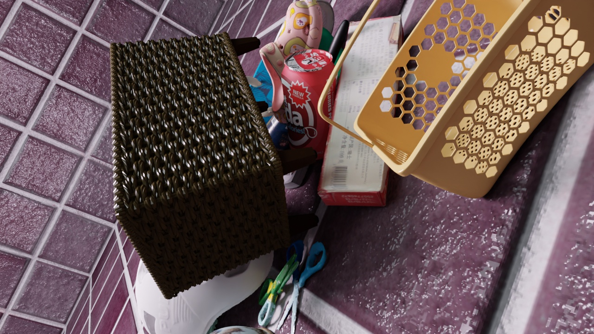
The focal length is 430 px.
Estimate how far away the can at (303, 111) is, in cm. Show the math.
Edge pixels: (318, 49), (318, 159)
Real span across the line of sight ≈ 15.3 cm
Apparent span = 159 - 49 = 110 px
Depth = focal length × real span / apparent span = 430 × 15.3 / 110 = 59.8 cm
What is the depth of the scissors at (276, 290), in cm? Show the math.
Edge pixels: (295, 253), (259, 325)
Real span across the line of sight ≈ 10.5 cm
Apparent span = √((295 - 259)² + (325 - 253)²) = 80 px
Depth = focal length × real span / apparent span = 430 × 10.5 / 80 = 56.4 cm
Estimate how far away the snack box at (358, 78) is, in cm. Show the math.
Edge pixels: (370, 19), (350, 206)
Real span across the line of sight ≈ 23.7 cm
Apparent span = √((370 - 350)² + (206 - 19)²) = 188 px
Depth = focal length × real span / apparent span = 430 × 23.7 / 188 = 54.2 cm
